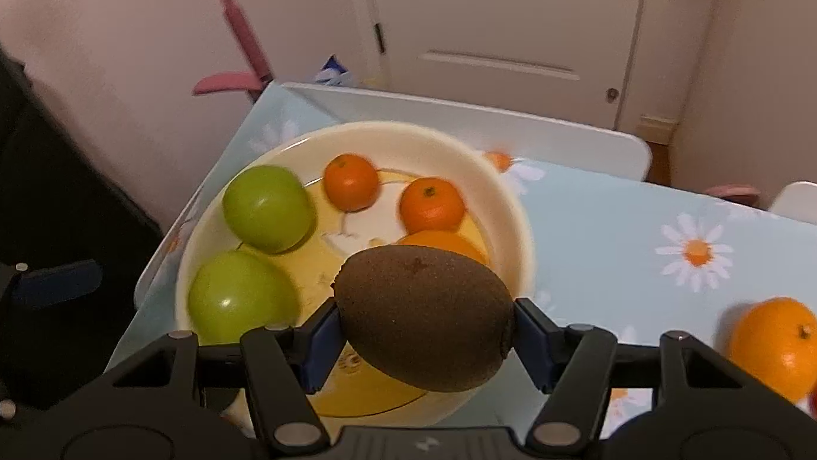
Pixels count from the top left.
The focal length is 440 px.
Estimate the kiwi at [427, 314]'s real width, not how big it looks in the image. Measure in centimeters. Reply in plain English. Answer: To fit around the kiwi at [427, 314], the fingers should spread 5 centimeters.
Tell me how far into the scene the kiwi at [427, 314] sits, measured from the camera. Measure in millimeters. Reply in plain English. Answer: The distance between the lens and the kiwi at [427, 314] is 118 millimeters.
